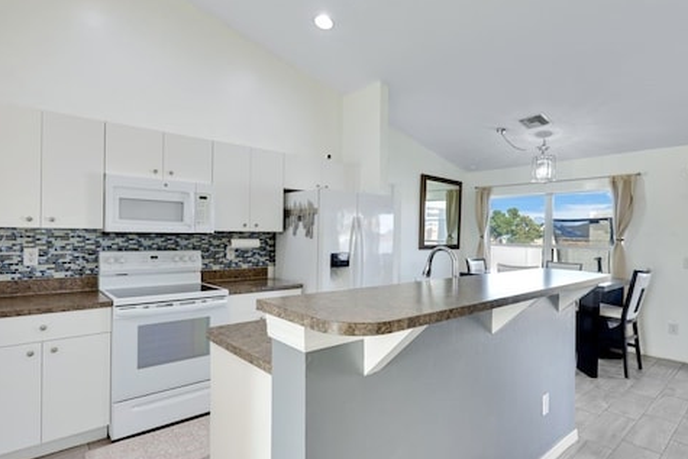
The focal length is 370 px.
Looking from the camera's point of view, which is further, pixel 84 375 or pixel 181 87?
pixel 181 87

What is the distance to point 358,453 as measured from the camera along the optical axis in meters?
1.19

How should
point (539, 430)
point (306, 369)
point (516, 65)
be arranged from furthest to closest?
point (516, 65), point (539, 430), point (306, 369)

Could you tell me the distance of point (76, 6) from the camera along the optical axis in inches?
109

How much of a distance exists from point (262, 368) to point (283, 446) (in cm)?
24

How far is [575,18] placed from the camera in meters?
2.47

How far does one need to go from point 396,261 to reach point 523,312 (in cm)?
275

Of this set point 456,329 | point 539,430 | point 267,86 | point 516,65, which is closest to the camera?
point 456,329

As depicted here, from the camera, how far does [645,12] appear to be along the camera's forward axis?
2344mm

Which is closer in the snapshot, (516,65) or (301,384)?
(301,384)

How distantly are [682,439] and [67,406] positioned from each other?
3983 millimetres

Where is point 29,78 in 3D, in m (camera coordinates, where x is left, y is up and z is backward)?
(2.17, 1.04, -2.59)

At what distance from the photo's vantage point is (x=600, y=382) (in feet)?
11.4

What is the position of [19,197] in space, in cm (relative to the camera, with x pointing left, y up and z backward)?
(205, 20, -236)

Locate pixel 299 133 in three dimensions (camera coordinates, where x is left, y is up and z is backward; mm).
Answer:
(469, 994, -3922)

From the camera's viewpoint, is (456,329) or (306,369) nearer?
(306,369)

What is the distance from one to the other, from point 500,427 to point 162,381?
213cm

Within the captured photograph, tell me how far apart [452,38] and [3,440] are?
12.8 ft

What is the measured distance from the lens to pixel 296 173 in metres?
3.65

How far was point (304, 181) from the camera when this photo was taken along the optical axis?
371cm

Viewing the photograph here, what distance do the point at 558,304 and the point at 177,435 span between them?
2.56 meters

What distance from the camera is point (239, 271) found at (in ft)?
11.8

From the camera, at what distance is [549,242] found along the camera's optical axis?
5074 mm
